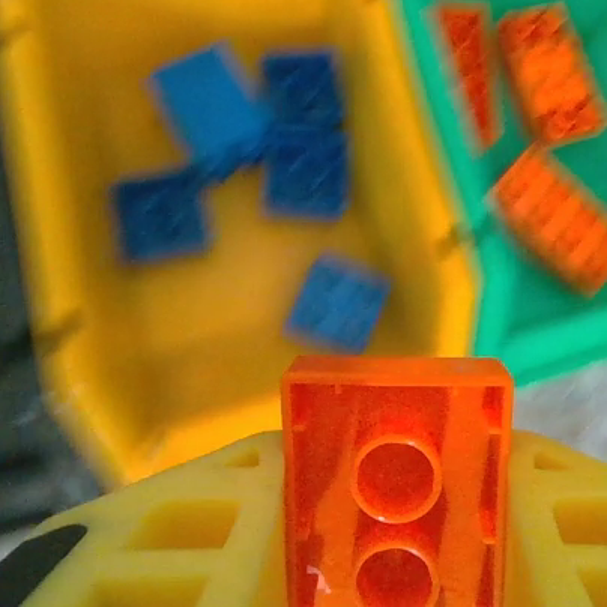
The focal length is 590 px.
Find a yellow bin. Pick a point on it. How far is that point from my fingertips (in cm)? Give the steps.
Where the fingertips would meet: pixel (394, 469), depth ≈ 9.3 cm
Yellow bin: pixel (166, 358), depth ≈ 23.0 cm
Forward = object depth - fingertip depth = 23.0 - 9.3 = 13.7 cm
Right of the fingertips ≈ -8.7 cm
Down from the fingertips ≈ 0.8 cm
Total distance = sqrt(forward^2 + right^2 + down^2) = sqrt(13.7^2 + (-8.7)^2 + 0.8^2) = 16.2 cm
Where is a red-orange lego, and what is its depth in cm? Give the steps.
Pixel: (397, 442)
Edges: (286, 481), (505, 481)
Size in pixels = 505 - 286 = 219 px
Real size ≈ 2.8 cm
Depth = focal length * real size / size in pixels = 590 * 2.8 / 219 = 7.5 cm
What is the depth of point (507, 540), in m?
0.071
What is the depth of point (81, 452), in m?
0.169
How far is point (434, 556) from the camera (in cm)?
7.5
